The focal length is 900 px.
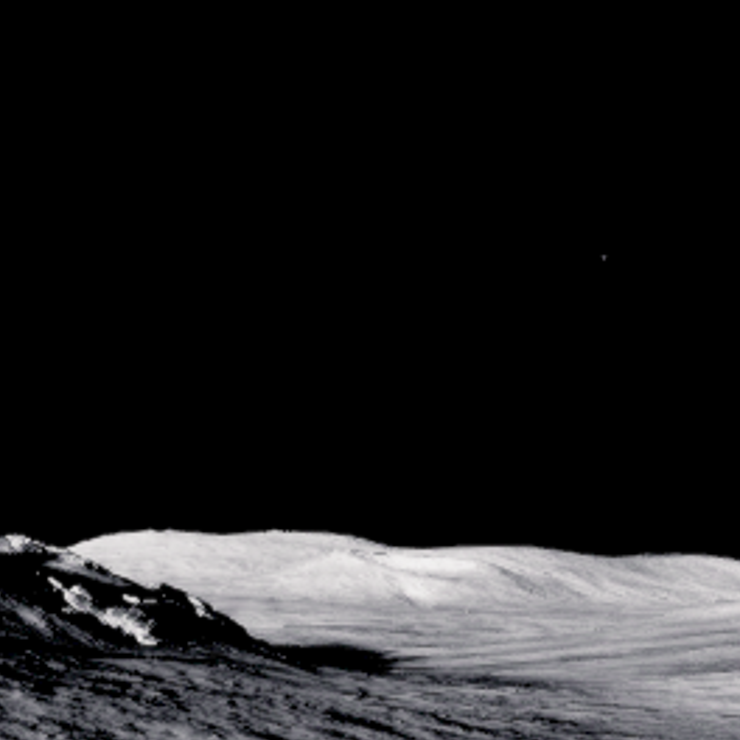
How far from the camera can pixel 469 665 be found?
56.9 metres

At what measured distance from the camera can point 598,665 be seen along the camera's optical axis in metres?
42.3

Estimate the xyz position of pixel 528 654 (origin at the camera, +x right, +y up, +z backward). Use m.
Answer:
(11.72, -21.44, -63.14)

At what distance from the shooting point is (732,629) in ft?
214

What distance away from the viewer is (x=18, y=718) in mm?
12563

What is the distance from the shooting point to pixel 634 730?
649 inches

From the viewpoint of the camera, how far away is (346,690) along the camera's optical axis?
23283mm

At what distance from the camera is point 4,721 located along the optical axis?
1228cm

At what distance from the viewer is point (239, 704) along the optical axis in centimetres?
1628

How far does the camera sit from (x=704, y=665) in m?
33.2
